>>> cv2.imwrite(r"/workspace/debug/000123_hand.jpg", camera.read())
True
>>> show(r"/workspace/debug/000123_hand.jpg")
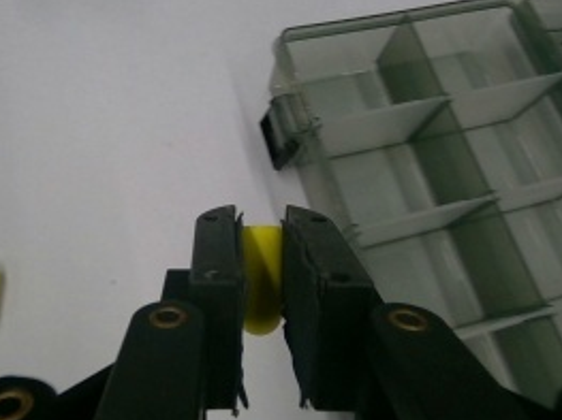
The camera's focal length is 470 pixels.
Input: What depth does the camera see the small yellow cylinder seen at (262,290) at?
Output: Roughly 91 mm
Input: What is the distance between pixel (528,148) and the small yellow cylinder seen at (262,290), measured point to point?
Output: Roughly 223 mm
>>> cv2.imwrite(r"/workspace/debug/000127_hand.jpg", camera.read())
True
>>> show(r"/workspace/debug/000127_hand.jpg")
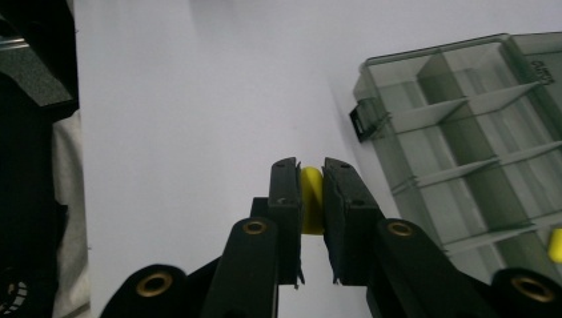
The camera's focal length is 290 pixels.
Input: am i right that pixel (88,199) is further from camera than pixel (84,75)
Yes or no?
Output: No
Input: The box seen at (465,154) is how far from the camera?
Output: Roughly 224 mm
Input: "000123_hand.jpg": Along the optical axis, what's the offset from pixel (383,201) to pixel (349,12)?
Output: Roughly 39 mm
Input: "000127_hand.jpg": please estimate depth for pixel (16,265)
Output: Roughly 230 mm
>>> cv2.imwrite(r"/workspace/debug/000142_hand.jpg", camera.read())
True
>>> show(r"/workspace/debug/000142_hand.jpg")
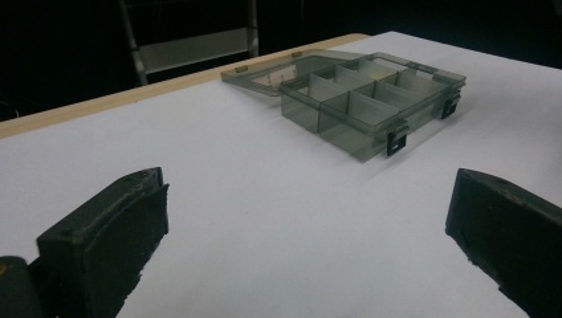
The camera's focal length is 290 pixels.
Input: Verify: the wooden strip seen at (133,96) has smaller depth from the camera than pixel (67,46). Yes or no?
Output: Yes
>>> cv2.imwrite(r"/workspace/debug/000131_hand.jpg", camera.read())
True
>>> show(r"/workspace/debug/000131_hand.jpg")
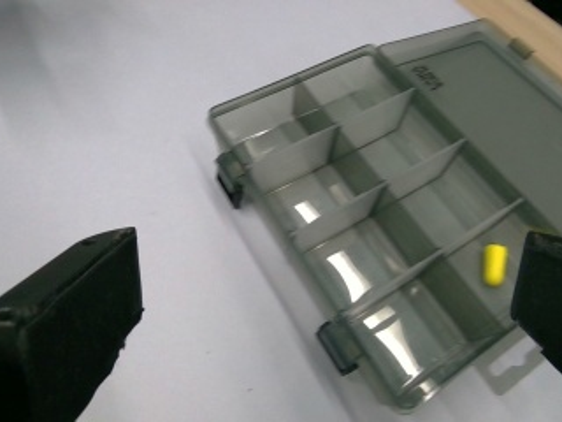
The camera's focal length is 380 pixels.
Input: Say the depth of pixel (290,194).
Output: Roughly 256 mm
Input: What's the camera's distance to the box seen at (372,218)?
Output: Roughly 245 mm
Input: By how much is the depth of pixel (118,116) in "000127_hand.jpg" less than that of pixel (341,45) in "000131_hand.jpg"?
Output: 79 mm
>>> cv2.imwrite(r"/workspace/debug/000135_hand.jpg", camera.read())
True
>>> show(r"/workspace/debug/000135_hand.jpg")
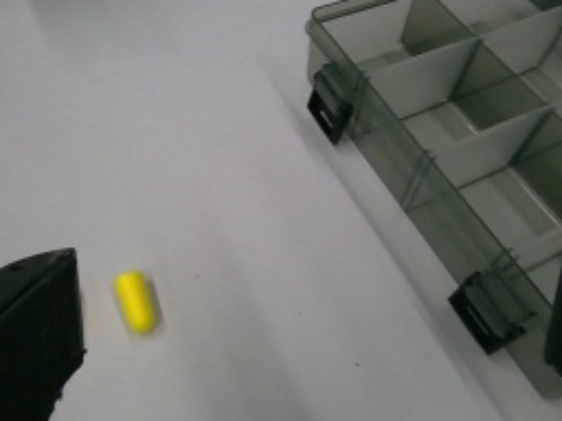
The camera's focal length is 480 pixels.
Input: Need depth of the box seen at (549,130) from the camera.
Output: Roughly 209 mm
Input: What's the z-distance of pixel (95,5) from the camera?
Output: Roughly 299 mm
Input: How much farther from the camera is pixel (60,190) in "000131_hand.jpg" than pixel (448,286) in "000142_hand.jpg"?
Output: 79 mm
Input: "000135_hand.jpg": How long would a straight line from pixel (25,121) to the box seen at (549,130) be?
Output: Roughly 254 mm
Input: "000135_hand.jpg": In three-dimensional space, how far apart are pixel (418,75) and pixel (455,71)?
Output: Roughly 25 mm
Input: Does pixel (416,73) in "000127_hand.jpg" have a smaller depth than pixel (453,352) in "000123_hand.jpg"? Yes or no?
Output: No
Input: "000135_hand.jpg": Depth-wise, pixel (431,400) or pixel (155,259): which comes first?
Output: Pixel (431,400)
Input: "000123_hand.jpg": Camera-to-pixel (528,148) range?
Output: Roughly 264 mm
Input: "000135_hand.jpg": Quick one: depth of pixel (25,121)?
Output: Roughly 248 mm
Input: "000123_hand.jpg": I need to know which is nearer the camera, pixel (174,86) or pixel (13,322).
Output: Pixel (13,322)
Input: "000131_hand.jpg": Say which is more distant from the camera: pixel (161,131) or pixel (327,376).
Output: Pixel (161,131)
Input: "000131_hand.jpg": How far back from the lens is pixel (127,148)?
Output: Roughly 273 mm
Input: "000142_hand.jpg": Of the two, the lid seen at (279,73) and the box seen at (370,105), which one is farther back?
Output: The lid
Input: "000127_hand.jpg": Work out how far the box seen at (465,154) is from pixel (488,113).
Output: Roughly 61 mm
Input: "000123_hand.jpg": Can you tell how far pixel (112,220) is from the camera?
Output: Roughly 210 mm
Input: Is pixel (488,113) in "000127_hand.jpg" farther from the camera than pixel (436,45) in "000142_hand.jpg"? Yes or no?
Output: No
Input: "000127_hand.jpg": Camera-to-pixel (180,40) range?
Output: Roughly 272 mm
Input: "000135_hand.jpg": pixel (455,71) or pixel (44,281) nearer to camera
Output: Pixel (44,281)
